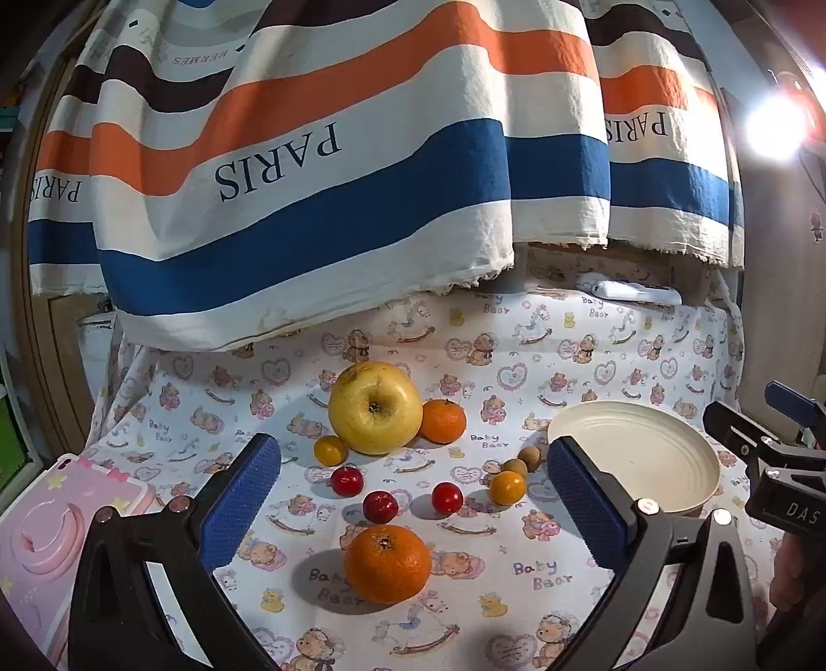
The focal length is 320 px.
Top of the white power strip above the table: 164 millimetres
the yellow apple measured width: 81 millimetres
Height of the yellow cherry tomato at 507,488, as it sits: 25 millimetres
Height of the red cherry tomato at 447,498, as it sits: 20 millimetres
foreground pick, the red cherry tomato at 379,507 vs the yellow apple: the red cherry tomato
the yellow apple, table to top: 86 millimetres
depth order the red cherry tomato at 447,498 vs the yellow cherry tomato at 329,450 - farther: the yellow cherry tomato
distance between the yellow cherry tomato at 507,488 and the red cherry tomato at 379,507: 98 millimetres
